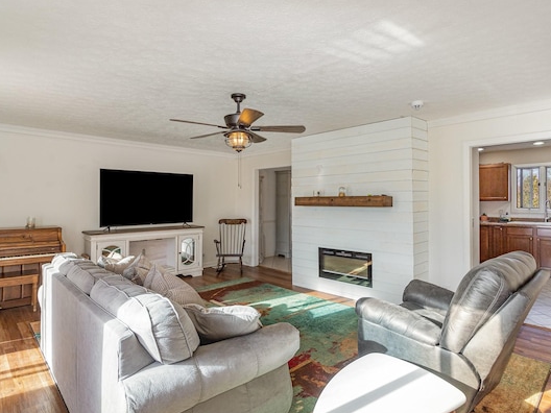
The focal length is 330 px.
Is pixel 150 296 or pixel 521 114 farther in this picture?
pixel 521 114

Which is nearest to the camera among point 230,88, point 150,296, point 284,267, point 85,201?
point 150,296

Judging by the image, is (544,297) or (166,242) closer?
(544,297)

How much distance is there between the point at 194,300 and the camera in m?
2.46

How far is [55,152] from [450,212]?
19.3ft

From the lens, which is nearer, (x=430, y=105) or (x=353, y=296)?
(x=430, y=105)

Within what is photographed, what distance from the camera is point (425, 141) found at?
4.31 meters

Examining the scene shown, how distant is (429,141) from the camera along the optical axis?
14.3 ft

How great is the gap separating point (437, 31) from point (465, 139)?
7.91 feet

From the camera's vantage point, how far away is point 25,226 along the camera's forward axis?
4.95 m

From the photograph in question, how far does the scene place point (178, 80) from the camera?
2969 mm

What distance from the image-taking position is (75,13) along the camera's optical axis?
6.28 feet

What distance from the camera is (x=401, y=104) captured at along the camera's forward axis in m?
3.60

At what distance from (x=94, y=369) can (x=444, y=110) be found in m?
4.12

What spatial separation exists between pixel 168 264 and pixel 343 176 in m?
3.69

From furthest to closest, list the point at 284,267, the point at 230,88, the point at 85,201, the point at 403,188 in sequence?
the point at 284,267 → the point at 85,201 → the point at 403,188 → the point at 230,88

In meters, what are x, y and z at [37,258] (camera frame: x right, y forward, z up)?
(-3.13, 4.45, -0.68)

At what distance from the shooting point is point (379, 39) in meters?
2.14

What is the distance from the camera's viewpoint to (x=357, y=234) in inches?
186

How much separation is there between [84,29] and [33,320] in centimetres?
363

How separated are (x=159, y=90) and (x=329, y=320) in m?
3.10

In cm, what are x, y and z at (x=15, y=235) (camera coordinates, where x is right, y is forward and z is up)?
(-350, 458, -39)

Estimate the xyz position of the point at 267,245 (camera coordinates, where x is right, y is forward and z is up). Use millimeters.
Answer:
(-184, 8366, -1000)
